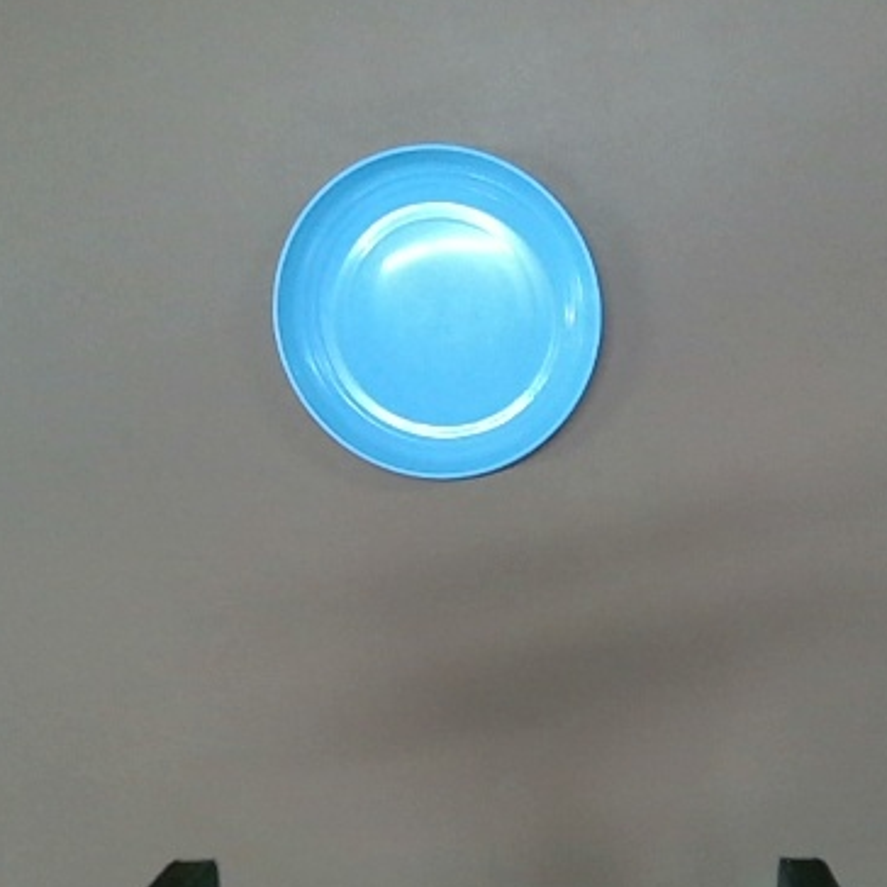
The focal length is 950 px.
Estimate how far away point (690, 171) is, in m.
0.570
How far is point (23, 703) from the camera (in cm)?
65.1
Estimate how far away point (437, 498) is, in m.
0.617
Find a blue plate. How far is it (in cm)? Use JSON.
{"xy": [437, 298], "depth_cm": 58.3}
